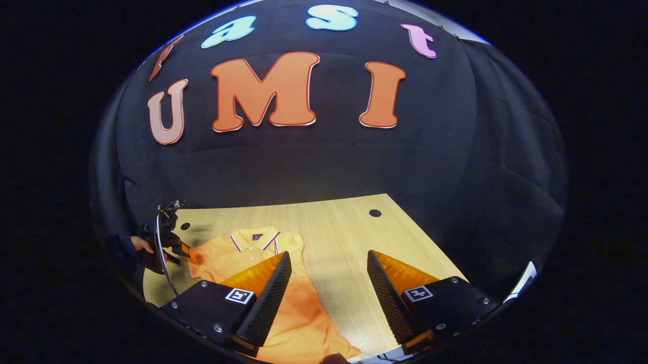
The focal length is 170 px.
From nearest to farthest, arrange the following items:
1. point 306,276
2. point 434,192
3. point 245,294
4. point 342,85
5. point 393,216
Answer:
point 245,294
point 306,276
point 342,85
point 393,216
point 434,192

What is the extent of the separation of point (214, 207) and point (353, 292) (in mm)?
685

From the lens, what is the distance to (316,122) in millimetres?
497

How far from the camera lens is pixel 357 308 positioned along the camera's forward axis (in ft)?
0.859

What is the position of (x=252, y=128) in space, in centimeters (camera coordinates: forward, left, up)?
(47.0, 24.1, 21.8)

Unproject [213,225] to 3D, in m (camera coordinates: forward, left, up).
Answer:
(0.520, 0.441, -0.175)

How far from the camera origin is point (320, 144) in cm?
55.2

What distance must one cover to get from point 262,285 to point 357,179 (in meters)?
0.627

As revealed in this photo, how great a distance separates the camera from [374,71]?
0.391 metres

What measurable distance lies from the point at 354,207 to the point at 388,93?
525 millimetres

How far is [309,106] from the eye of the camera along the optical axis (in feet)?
1.495

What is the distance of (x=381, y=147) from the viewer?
0.593 m

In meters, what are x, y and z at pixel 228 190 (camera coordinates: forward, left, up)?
(0.596, 0.406, -0.022)

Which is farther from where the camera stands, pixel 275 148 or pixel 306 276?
pixel 275 148

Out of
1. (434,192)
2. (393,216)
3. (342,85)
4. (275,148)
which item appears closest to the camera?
(342,85)

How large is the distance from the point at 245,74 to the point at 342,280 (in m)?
0.722

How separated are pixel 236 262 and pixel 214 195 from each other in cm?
37.5

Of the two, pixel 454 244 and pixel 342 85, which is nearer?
pixel 342 85

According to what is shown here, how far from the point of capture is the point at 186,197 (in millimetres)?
560

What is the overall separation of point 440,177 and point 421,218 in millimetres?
274

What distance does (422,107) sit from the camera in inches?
19.41

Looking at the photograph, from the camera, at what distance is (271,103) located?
1.401 ft
